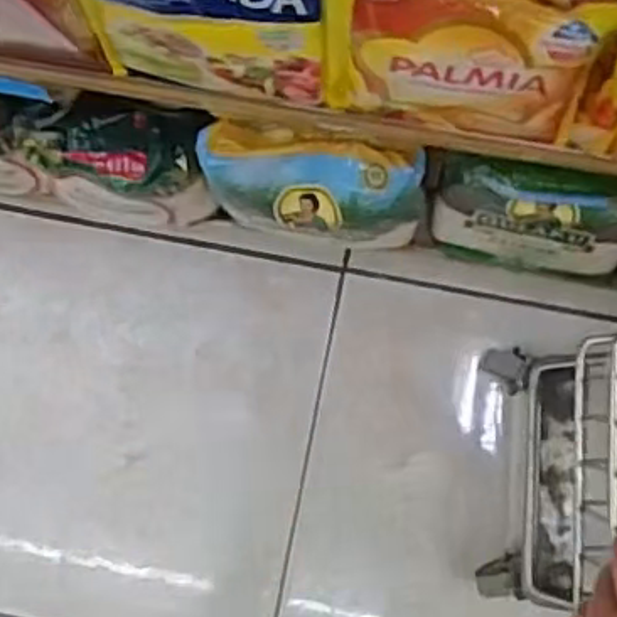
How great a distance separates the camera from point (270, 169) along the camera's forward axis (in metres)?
0.655

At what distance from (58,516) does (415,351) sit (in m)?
0.398

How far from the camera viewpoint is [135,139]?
2.335 feet

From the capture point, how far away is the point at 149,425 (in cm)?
97.4

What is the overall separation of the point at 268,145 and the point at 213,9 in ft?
0.586

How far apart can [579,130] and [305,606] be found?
22.98 inches

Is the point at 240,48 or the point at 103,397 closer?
the point at 240,48

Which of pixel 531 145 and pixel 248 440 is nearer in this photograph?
pixel 531 145

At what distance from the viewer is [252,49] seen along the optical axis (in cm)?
51.0

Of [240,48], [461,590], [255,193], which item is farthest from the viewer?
[461,590]

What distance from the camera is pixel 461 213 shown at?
709 millimetres

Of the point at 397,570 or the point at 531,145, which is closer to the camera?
the point at 531,145

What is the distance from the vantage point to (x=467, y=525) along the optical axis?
0.921 meters

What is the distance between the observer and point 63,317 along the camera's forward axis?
0.978m

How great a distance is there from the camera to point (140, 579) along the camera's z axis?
0.962 metres

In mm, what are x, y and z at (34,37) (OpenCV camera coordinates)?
(-148, -146, 522)

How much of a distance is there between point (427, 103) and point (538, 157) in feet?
0.263

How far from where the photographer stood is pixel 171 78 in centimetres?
56.7

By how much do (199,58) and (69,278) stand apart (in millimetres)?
495

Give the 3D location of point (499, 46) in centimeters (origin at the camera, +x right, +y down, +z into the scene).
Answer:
(9.3, -12.7, 45.6)

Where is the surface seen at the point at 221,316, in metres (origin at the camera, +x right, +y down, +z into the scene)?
(-0.087, 0.008, 0.967)

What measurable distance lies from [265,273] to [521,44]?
20.93 inches

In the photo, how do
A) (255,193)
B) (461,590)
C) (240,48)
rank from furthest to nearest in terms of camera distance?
(461,590)
(255,193)
(240,48)
